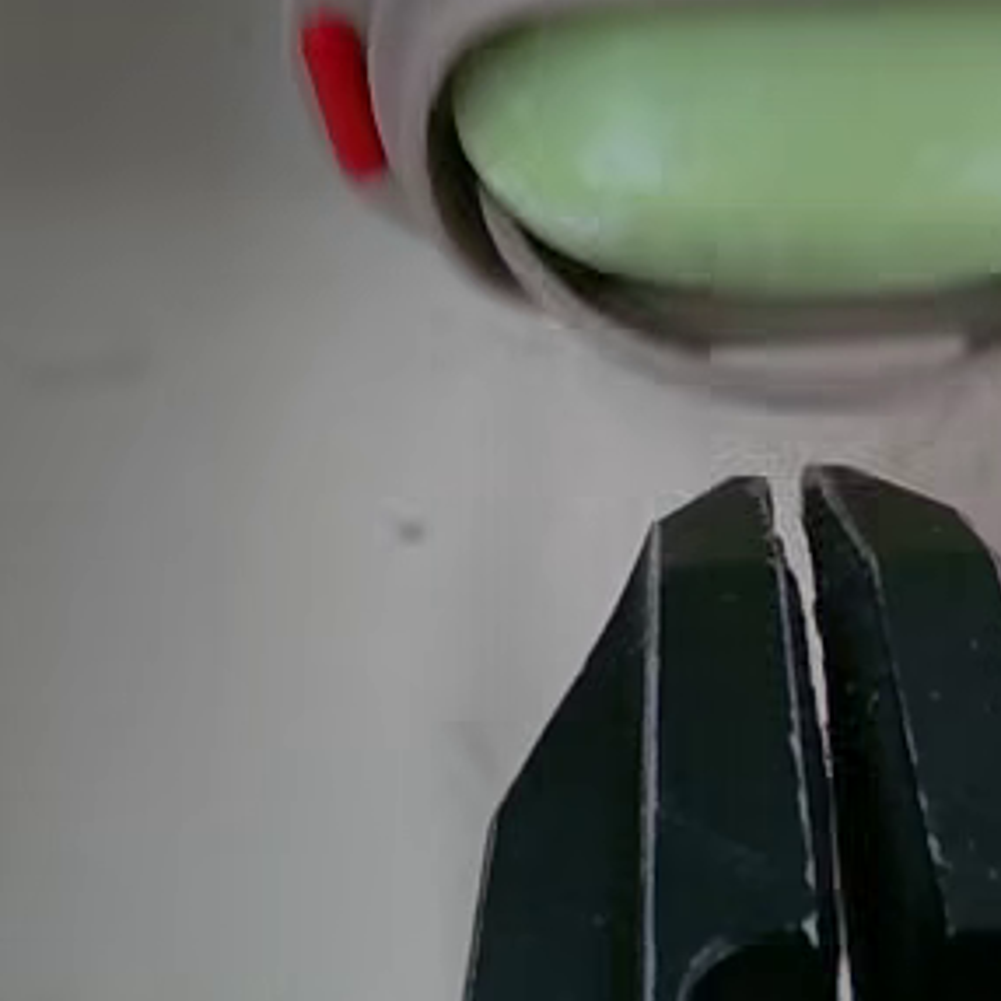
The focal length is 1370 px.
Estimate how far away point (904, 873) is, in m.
0.061
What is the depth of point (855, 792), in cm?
6.8
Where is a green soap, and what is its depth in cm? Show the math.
Position in the image: (869, 145)
Opposite edges: (793, 4), (802, 295)
Apparent span = √((802 − 793)² + (295 − 4)²) = 291 px
Actual span ≈ 1.7 cm
Distance from the camera = focal length × actual span / apparent span = 1370 × 1.7 / 291 = 8.0 cm
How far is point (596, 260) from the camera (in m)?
0.082
